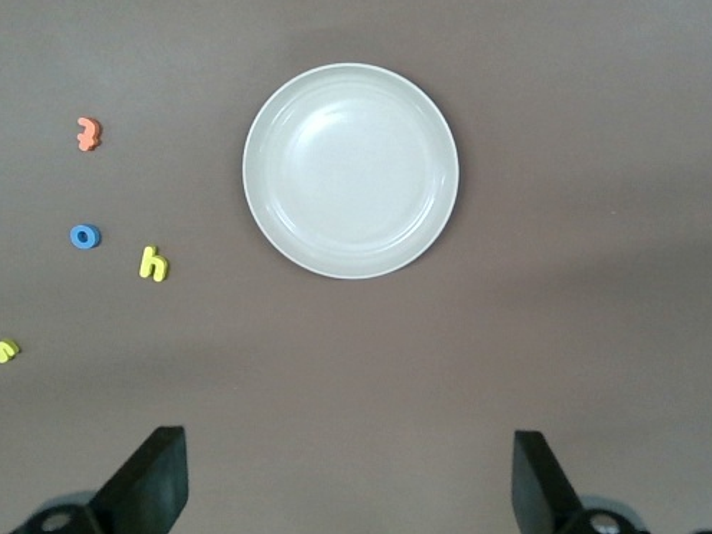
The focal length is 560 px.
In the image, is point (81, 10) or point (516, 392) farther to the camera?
point (516, 392)

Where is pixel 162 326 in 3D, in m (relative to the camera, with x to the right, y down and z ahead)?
(-0.200, 0.061, 0.594)

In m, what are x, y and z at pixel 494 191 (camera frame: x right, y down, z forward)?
(0.133, -0.072, 0.523)

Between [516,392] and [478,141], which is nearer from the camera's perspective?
[478,141]

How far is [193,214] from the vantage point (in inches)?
21.93

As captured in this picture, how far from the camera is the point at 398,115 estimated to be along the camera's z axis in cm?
50.5

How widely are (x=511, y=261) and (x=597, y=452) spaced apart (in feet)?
0.777

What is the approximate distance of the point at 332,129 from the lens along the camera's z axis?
1.692 ft

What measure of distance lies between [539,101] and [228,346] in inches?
15.54

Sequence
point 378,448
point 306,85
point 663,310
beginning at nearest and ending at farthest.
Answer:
1. point 306,85
2. point 663,310
3. point 378,448

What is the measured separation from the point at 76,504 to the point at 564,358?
1.719 ft

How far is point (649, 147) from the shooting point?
1.634 feet

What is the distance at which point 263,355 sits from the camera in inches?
23.36

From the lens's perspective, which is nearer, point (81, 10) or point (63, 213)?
point (81, 10)

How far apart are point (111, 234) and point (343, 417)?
0.304 metres

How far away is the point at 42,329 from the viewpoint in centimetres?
60.6

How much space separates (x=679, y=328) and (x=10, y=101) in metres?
0.692

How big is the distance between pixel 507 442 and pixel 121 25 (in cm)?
56.6

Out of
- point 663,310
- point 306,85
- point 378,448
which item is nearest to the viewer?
point 306,85

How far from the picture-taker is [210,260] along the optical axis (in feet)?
1.868

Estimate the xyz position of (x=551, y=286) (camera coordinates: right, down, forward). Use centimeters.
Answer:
(19.5, 1.9, 54.4)

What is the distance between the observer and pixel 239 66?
51.3 centimetres

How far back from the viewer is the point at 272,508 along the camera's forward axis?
0.647m
